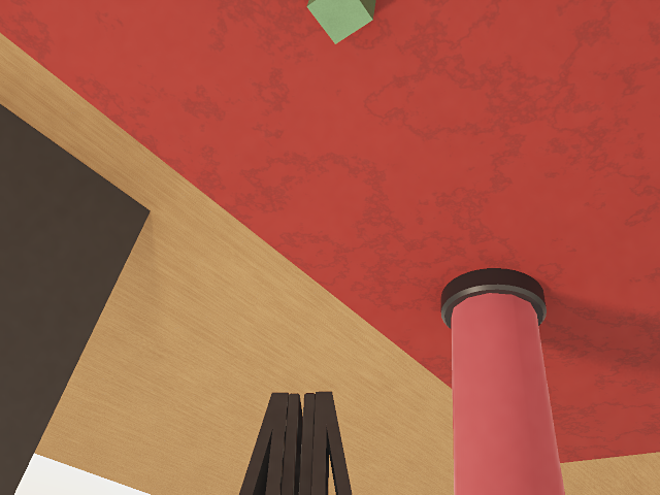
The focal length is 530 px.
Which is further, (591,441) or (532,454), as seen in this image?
(591,441)

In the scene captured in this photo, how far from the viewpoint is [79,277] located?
1450mm

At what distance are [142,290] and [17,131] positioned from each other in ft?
2.66

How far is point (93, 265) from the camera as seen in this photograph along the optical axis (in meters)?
1.49

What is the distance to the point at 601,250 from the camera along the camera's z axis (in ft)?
1.34

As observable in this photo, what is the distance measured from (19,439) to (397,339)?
107.2 centimetres

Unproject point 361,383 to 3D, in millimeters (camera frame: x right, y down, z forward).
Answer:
(149, 642, 2483)

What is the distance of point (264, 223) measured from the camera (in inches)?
17.13

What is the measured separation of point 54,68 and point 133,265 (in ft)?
5.66

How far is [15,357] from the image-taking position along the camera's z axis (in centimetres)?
126.1

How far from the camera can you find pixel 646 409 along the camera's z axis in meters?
0.60

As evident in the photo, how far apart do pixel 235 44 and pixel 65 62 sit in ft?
0.38

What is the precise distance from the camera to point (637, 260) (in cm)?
41.1

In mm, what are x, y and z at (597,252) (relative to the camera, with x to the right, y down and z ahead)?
(211, 4, 410)

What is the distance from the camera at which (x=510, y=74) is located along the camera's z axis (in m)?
0.30
